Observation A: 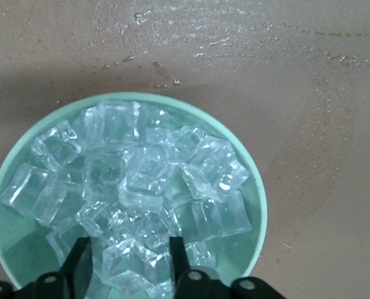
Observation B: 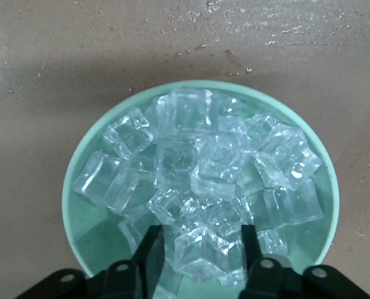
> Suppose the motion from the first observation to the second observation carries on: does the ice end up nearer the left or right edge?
right
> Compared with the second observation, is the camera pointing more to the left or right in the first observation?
right
